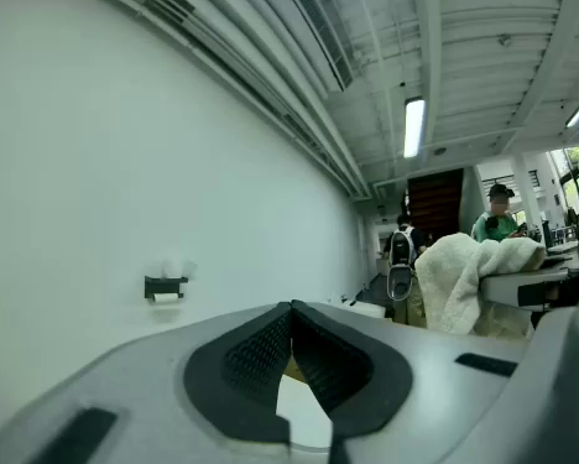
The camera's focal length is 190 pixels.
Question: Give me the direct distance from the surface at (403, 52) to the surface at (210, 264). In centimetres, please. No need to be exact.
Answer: Just about 236 cm.

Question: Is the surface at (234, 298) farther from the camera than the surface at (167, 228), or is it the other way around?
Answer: Looks like the surface at (234, 298).

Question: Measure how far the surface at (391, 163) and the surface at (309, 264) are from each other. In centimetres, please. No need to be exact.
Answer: About 253 cm apart.

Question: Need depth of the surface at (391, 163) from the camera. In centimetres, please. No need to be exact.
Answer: Around 310 cm.

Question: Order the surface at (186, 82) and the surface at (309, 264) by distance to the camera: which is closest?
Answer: Going with the surface at (186, 82).

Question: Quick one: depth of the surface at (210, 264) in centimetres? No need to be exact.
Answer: Approximately 101 cm.

